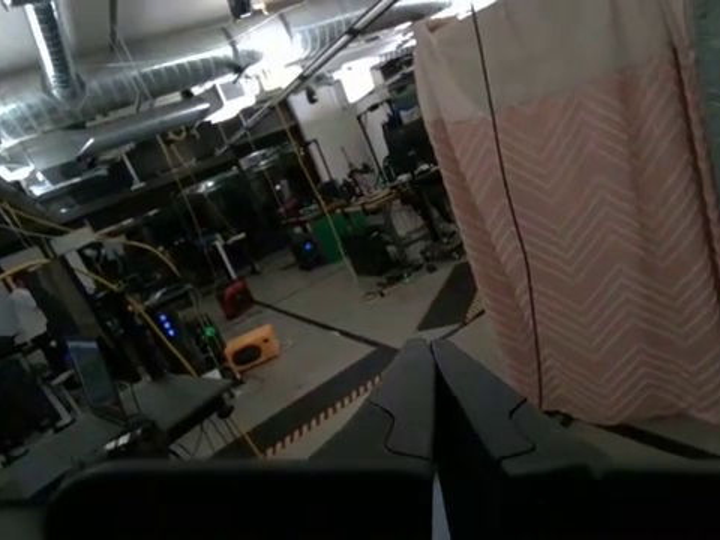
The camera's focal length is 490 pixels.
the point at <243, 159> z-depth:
5.9 m.
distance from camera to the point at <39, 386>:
3.6 m.
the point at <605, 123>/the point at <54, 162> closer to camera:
The point at <605, 123>.
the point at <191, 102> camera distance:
5.3 m.
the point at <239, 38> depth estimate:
4.5 m.
